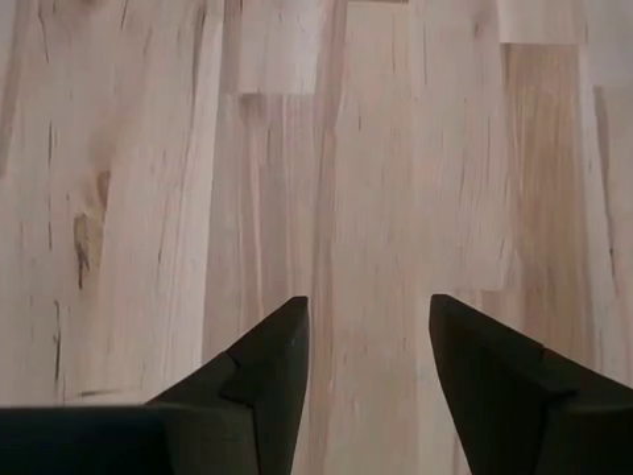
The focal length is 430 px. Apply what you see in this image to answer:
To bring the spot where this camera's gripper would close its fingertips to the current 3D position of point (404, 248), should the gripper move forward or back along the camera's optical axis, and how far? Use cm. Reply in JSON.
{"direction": "forward", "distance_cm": 7.3}

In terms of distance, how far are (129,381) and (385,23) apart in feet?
0.635

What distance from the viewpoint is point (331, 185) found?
0.186 m

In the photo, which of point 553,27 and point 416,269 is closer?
point 416,269

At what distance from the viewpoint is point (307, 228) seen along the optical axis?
18.3cm

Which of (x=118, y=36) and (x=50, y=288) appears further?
(x=118, y=36)

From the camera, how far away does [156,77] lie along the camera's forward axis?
0.195m

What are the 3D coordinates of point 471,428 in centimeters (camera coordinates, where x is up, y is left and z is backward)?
(-3.7, -3.0, -8.1)

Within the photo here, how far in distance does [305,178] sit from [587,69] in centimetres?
14.6

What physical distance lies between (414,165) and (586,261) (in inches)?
3.38

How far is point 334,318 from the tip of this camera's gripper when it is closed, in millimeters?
69

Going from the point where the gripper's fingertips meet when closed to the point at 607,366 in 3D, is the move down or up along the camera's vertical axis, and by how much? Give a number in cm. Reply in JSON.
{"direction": "down", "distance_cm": 3.6}

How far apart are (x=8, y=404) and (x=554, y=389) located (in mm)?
194

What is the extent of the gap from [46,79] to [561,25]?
24.2cm

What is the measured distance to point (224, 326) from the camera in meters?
0.175

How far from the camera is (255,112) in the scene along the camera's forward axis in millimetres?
192

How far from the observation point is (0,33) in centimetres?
19.8

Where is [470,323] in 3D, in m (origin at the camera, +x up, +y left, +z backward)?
(-0.018, -0.031, -0.085)

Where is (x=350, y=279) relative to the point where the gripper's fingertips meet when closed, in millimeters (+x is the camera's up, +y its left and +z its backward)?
(1, 1, -70)

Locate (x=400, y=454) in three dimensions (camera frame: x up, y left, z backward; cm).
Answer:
(-8.5, -3.3, -16.6)

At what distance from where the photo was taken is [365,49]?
0.650ft

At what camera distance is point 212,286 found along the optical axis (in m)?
0.178

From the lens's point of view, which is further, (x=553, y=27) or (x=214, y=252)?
(x=553, y=27)

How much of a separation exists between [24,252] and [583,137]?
25.0 centimetres

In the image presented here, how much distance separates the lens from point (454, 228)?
0.183m
